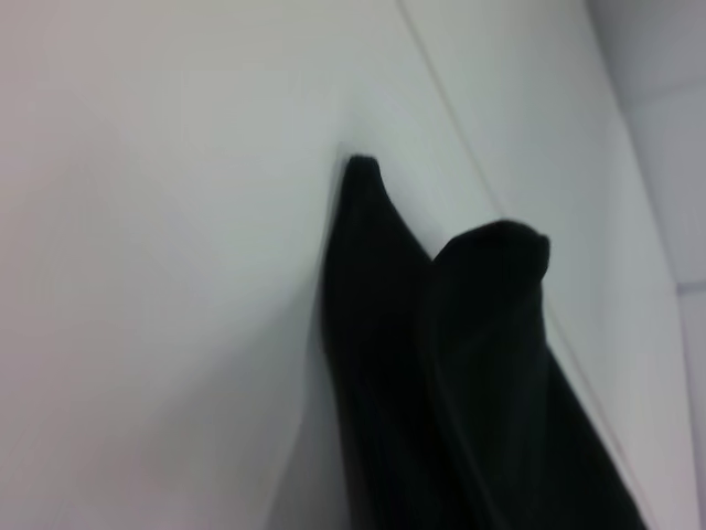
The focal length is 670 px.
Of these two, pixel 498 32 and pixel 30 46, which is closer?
pixel 30 46

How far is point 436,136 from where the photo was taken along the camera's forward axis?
370 mm

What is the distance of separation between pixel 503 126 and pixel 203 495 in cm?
37.1

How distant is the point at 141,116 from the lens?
18.5 centimetres

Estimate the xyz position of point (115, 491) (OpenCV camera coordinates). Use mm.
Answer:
(-53, 52, 157)

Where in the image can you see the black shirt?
(462, 375)

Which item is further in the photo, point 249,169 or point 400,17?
point 400,17

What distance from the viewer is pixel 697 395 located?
103.5cm

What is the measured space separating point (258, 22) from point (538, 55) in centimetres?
42.4

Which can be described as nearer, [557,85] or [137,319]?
[137,319]

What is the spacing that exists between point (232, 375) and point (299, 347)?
0.035m

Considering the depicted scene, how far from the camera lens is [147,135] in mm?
186

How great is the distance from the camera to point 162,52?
197 millimetres

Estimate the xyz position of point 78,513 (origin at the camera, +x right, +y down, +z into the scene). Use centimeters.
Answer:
(-5.8, 5.4, 14.8)

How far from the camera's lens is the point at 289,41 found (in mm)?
257

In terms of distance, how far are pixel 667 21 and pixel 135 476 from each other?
2.968ft

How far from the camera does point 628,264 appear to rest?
815 millimetres

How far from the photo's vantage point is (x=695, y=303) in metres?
1.116
